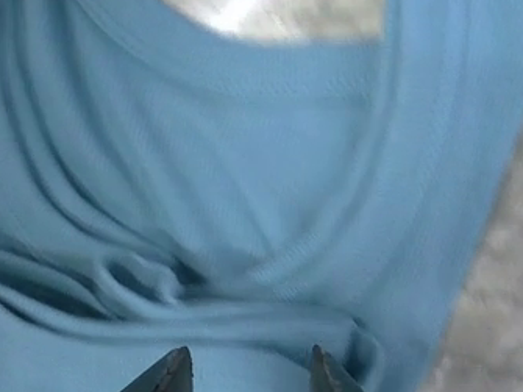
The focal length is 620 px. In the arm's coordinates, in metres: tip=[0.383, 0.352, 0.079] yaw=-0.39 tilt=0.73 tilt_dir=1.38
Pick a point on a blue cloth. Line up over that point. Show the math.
Blue cloth: pixel (138, 183)
Going straight down, the gripper lands at: (279, 324)
Gap right in the picture: about -0.049 m
Gap up in the picture: about 0.044 m
Picture right, in the arm's axes = (cos(yaw), sin(yaw)) = (cos(-0.39), sin(-0.39)) = (0.925, -0.380)
Picture up, in the arm's axes = (-sin(yaw), cos(yaw)) = (0.380, 0.925)
Move = gap right * picture right + gap up * picture up = -0.049 * (0.925, -0.380) + 0.044 * (0.380, 0.925) = (-0.029, 0.059) m
Goal = tip + move = (0.383, 0.352) + (-0.029, 0.059) = (0.354, 0.411) m
Length of the move = sqrt((-0.029)^2 + 0.059^2) = 0.066 m
Lined up already (within 0.02 m)? 0.066 >= 0.02, so no
